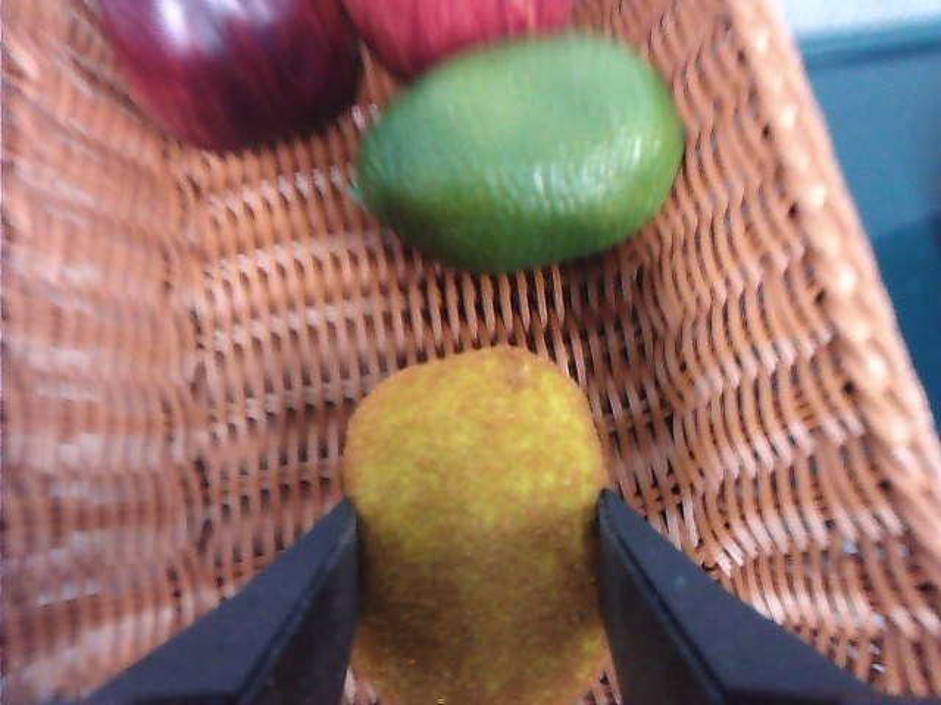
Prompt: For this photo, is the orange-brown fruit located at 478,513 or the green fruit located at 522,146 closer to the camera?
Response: the orange-brown fruit

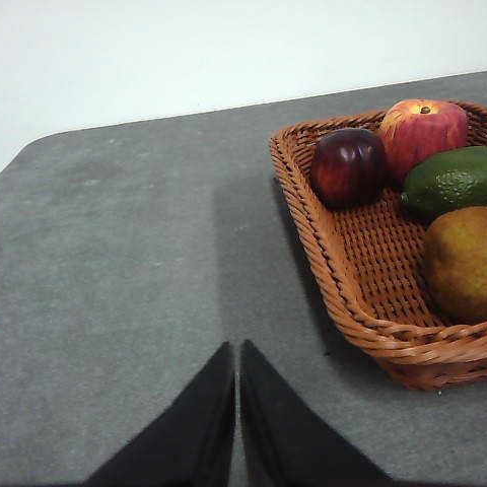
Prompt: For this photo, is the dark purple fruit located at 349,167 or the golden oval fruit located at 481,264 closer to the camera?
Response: the golden oval fruit

